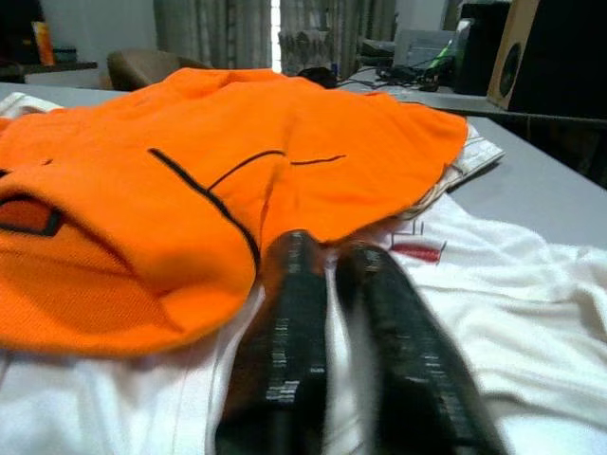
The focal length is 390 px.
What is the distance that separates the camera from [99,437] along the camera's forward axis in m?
0.113

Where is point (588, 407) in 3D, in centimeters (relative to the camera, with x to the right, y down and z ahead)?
(9.5, 6.1, 12.8)

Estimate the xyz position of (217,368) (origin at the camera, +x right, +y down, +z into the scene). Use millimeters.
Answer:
(-30, 50, 134)

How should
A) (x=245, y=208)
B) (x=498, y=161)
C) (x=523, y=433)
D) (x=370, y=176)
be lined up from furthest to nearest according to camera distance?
(x=498, y=161) > (x=370, y=176) > (x=245, y=208) > (x=523, y=433)

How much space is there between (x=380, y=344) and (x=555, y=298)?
0.146 meters

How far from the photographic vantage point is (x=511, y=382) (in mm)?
135

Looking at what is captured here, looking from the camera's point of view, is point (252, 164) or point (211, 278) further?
point (252, 164)

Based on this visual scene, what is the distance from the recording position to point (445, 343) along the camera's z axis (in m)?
0.064

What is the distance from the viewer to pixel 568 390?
13.1cm

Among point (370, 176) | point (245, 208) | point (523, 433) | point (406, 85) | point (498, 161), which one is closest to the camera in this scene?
point (523, 433)

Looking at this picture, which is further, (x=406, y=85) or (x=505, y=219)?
(x=406, y=85)

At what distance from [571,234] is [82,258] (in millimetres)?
307

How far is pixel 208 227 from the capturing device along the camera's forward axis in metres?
0.156

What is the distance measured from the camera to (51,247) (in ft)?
0.464

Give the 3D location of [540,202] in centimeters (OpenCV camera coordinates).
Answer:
(20.6, -1.9, 33.1)

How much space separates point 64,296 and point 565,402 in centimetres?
17.7

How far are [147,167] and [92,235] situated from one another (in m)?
0.046

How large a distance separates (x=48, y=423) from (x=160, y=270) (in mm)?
55

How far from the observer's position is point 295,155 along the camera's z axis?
0.802 ft

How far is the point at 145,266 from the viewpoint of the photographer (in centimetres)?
13.7

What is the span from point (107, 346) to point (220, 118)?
0.155 meters

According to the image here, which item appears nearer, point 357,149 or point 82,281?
point 82,281

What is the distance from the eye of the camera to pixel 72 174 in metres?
0.157
